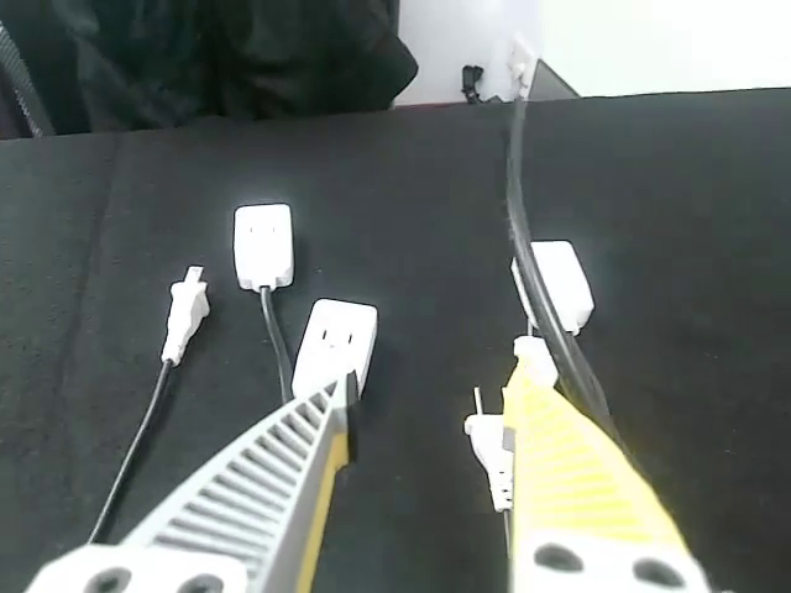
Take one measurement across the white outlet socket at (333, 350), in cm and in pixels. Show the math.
Real size ≈ 3.2 cm
Edge pixels: (300, 344), (369, 358)
Size in pixels = √((369 - 300)² + (358 - 344)²) = 70 px
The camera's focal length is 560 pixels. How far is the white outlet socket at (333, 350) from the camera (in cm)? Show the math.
Distance = focal length × real size / size in pixels = 560 × 3.2 / 70 = 25.6 cm
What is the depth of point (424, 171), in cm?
39.0
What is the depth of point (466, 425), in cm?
24.4
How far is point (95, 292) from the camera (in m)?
0.296
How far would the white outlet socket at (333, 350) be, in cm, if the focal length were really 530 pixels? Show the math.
Distance = focal length × real size / size in pixels = 530 × 3.2 / 70 = 24.2 cm
